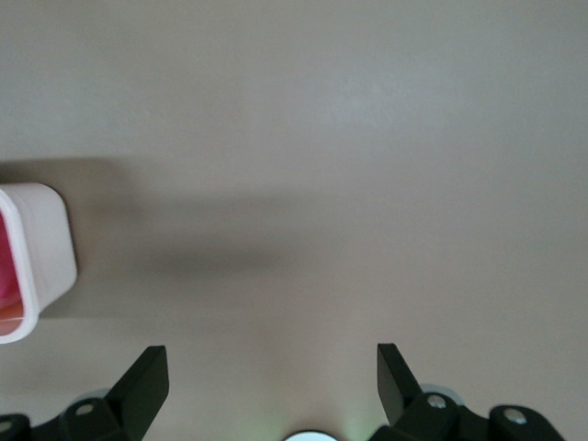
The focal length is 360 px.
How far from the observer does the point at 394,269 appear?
0.594m

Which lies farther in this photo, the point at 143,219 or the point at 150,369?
the point at 143,219

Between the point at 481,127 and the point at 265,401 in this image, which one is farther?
the point at 265,401

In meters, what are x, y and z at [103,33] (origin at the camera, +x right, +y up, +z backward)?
(-0.292, 0.285, -0.533)

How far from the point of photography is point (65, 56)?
543mm

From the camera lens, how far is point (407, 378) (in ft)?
0.383

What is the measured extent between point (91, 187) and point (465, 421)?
0.635 meters

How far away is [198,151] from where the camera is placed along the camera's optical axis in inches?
22.30

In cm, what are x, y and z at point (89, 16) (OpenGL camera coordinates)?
(-31.0, 30.9, -52.8)

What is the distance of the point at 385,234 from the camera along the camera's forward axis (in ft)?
1.907

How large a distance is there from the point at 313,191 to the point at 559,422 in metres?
0.617

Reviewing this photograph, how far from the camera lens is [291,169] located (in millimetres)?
565

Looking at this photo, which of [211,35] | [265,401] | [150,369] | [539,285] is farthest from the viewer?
[265,401]

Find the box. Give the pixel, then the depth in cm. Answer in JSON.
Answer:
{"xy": [33, 261], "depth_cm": 48.6}

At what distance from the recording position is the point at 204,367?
2.158ft

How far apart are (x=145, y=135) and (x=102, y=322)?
1.159 ft

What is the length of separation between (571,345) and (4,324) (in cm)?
88.5

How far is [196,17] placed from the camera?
52.1 centimetres
